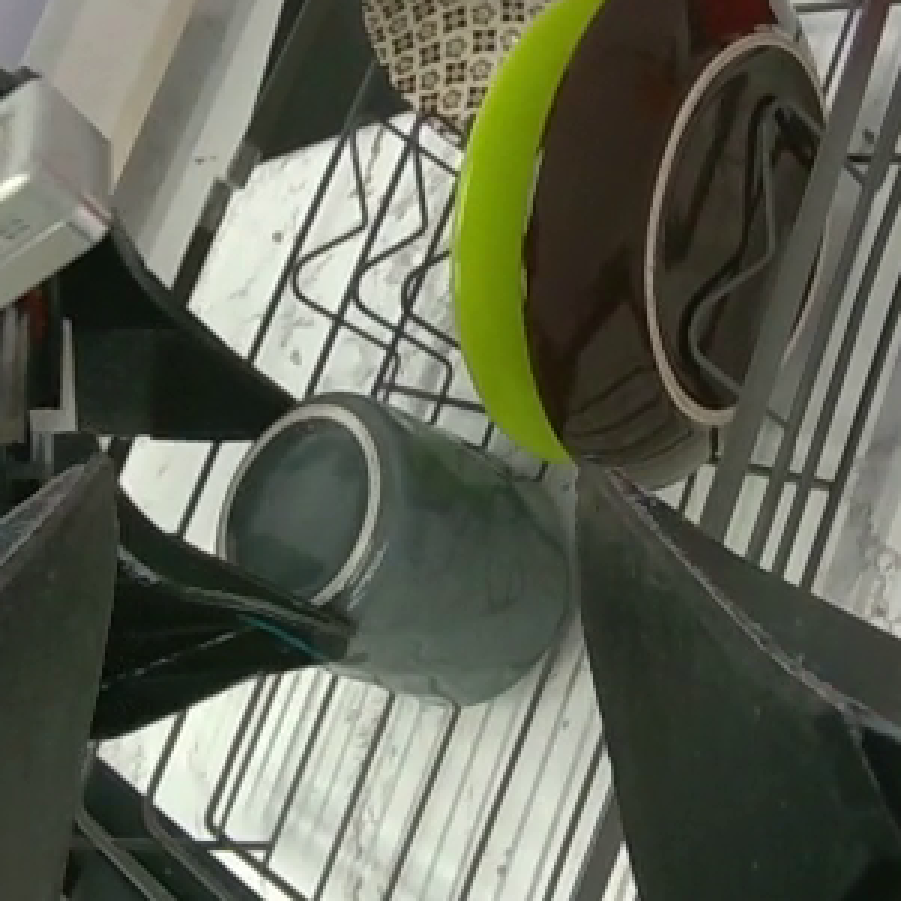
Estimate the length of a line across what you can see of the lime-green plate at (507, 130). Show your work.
Real size ≈ 11.8 cm
Opposite edges: (502, 432), (540, 14)
Size in pixels = √((540 − 502)² + (432 − 14)²) = 420 px
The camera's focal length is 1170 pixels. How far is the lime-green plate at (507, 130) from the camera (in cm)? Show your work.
Distance from the camera = focal length × real size / size in pixels = 1170 × 11.8 / 420 = 32.9 cm
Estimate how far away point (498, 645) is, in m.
0.380
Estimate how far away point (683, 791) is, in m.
0.100
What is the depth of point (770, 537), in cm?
37.0
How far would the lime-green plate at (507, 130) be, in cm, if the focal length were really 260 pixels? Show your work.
Distance from the camera = focal length × real size / size in pixels = 260 × 11.8 / 420 = 7.3 cm
